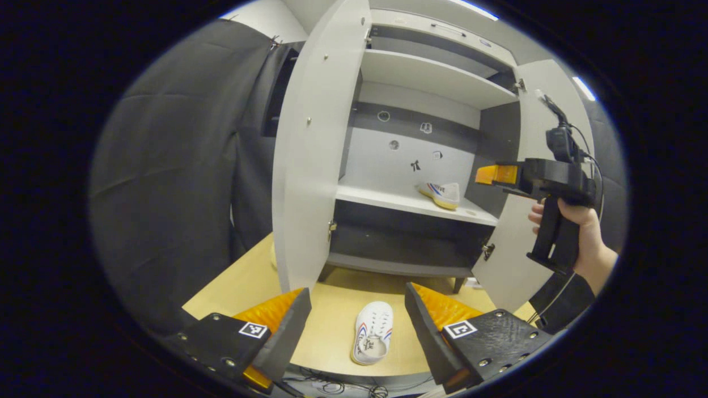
1. Estimate the distance that separates the surface at <380, 324> and the surface at <290, 204>. [centimeters]
~38.7 centimeters
2. Need to know the nearer one: the surface at <439, 144> or the surface at <380, 324>.
The surface at <380, 324>
3. What's the camera depth reading for the surface at <482, 196>? [centimeters]
~50.0 centimeters
4. How far is the surface at <482, 196> to the surface at <233, 290>? [centimeters]
~85.7 centimeters
5. From the camera's viewpoint, is the surface at <452, 275> closer in than the surface at <424, 300>? Yes or no?
No
